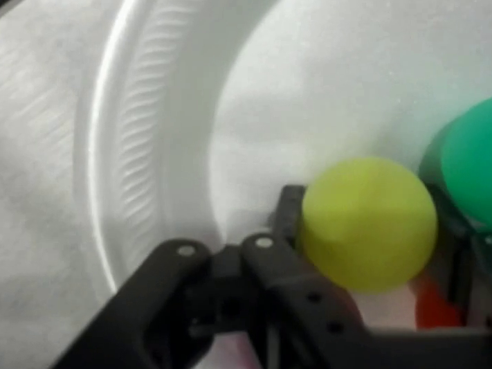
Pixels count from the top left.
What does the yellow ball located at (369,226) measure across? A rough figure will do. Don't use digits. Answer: Four centimetres
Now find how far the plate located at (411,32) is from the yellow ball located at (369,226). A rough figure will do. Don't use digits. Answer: Six centimetres
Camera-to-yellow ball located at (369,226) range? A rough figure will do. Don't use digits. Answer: Fourteen centimetres
